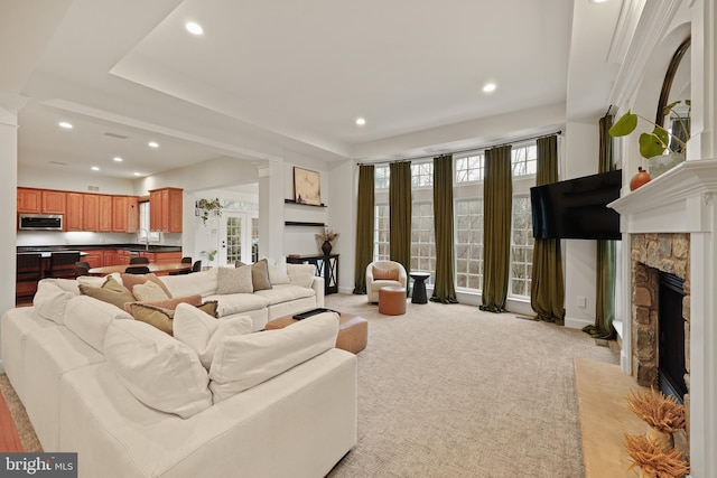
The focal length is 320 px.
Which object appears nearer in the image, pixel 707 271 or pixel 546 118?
pixel 707 271

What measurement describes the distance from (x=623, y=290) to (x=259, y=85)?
431 cm

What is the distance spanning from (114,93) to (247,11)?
193cm

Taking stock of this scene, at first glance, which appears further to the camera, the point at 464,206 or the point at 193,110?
the point at 464,206

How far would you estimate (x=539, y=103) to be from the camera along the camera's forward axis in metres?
4.38

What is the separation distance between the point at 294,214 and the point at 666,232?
207 inches

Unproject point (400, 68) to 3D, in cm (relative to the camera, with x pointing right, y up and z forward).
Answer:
(46, 188, 350)

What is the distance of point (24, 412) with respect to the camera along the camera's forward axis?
2.23m

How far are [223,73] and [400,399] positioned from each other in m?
3.73

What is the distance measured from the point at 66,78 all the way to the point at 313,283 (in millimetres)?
3684

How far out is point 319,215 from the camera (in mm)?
6750

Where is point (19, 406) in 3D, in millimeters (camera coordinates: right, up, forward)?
(-2458, -1219, 2305)

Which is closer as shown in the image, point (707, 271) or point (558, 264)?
point (707, 271)

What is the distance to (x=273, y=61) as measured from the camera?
10.8 ft

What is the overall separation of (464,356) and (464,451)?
1.53m

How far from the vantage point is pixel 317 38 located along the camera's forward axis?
2.94 m

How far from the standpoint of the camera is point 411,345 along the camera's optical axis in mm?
3652

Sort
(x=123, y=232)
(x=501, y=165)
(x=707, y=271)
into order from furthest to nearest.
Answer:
(x=123, y=232), (x=501, y=165), (x=707, y=271)

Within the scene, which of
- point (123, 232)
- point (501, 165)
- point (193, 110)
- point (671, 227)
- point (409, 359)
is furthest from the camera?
point (123, 232)

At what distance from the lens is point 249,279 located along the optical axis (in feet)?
14.0

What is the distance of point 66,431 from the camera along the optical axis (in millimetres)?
1443

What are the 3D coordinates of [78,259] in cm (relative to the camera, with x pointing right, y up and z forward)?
(-538, -39, 612)

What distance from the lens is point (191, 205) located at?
25.3ft
